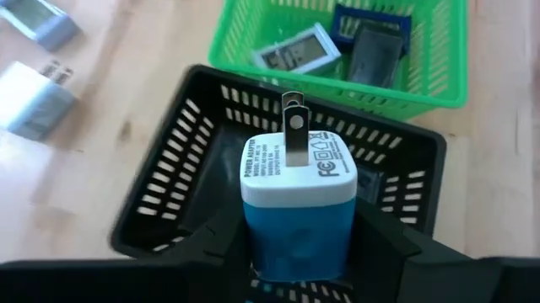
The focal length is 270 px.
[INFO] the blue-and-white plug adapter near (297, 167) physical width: 2.9 centimeters
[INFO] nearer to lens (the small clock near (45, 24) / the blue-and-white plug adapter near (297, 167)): the blue-and-white plug adapter
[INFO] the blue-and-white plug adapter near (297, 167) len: 5.6 centimeters
